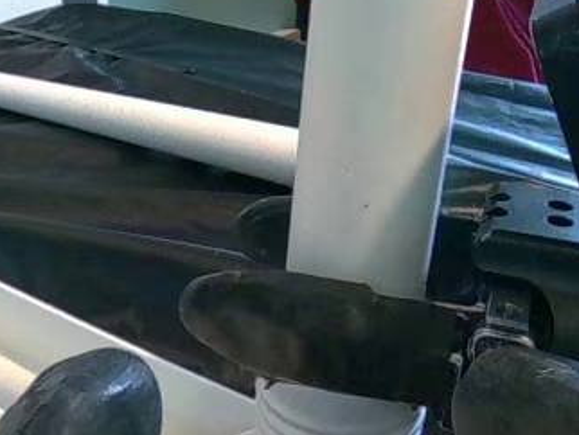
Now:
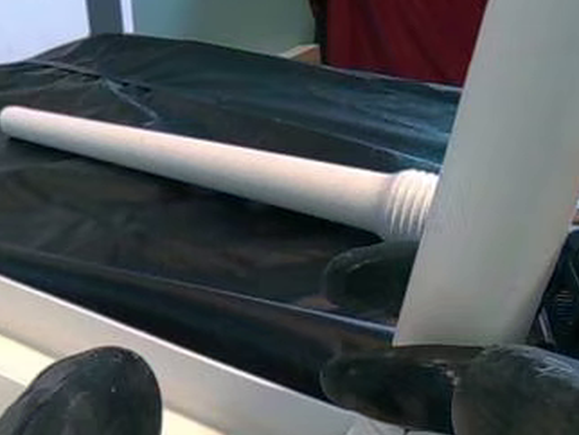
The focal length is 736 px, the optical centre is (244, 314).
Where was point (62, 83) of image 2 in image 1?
[26, 49]
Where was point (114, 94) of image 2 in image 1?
[80, 61]
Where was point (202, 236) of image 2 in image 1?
[156, 202]
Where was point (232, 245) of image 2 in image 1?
[187, 212]
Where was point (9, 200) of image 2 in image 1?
out of view
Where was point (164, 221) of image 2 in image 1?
[118, 187]
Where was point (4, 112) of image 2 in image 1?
out of view
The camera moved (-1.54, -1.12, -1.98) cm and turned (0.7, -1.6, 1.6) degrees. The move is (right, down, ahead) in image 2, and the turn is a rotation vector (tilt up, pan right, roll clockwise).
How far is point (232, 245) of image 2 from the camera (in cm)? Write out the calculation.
Match in image 1: (187, 212)
Lens distortion: small
With the camera's turn undone = (187, 212) rotated by (-0.7, 1.6, -1.6) degrees = (205, 223)
Shift in x = 205 - 232 = -27 px
Pixels from centre = 205 - 244 = -39 px
Depth = (focal length * move right - pixels from centre * move ahead) / shift = (736 * (-1.54) - (-39) * (-1.98)) / (-27) = (-1133.44 - 77.22) / (-27) = -1210.66 / (-27) = 44.8 cm
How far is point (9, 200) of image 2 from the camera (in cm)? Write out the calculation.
Match in image 1: out of view, so can't triangulate
Depth ~ 50.0 cm
